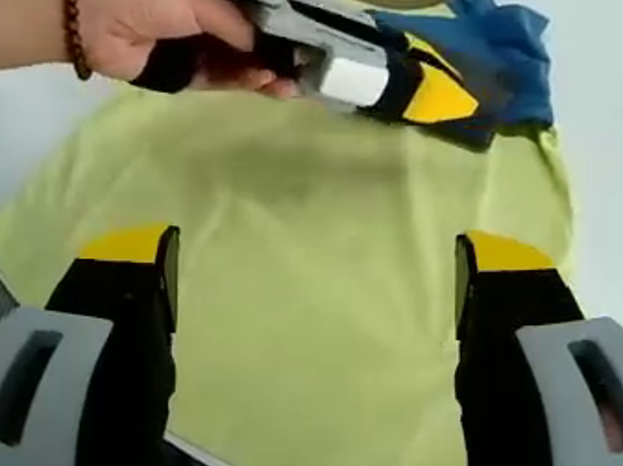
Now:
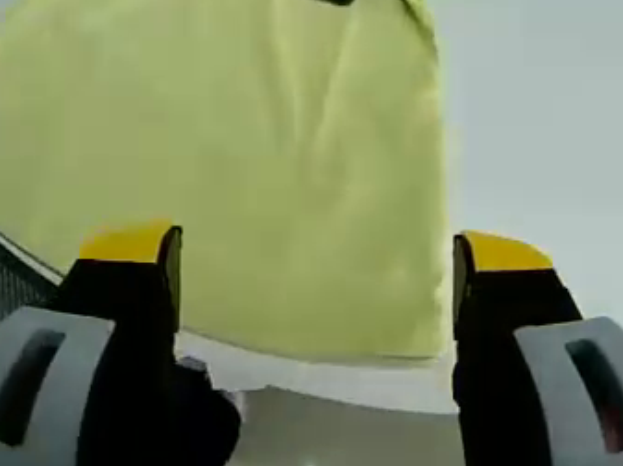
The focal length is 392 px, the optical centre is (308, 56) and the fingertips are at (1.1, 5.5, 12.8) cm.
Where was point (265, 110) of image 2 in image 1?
[400, 284]
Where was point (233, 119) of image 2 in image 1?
[367, 294]
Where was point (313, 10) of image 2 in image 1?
[446, 156]
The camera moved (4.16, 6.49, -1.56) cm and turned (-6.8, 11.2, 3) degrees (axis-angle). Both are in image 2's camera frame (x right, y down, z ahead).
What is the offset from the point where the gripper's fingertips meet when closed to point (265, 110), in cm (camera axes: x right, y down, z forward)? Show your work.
Same point in image 1: (400, 284)
Lens distortion: too large to triangulate
Depth by eye ≈ 21.1 cm
Right of the camera = (x - centre x) × depth / focal length = (265 - 308) × 21.1 / 392 = -2.3 cm
Down from the camera = (y - centre y) × depth / focal length = (110 - 56) × 21.1 / 392 = 2.9 cm
Offset = (right, down, depth) - fingertips = (-2.3, 2.9, 21.1) - (1.1, 5.5, 12.8) = (-3.4, -2.6, 8.3) cm
Between the fingers? no
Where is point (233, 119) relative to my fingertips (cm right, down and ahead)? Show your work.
Same point in image 1: (367, 294)
Lens distortion: too large to triangulate
Depth by eye ≈ 20.6 cm
Right of the camera = (x - centre x) × depth / focal length = (233 - 308) × 20.6 / 392 = -3.9 cm
Down from the camera = (y - centre y) × depth / focal length = (119 - 56) × 20.6 / 392 = 3.3 cm
Offset = (right, down, depth) - fingertips = (-3.9, 3.3, 20.6) - (1.1, 5.5, 12.8) = (-5.0, -2.2, 7.8) cm
Between the fingers? no
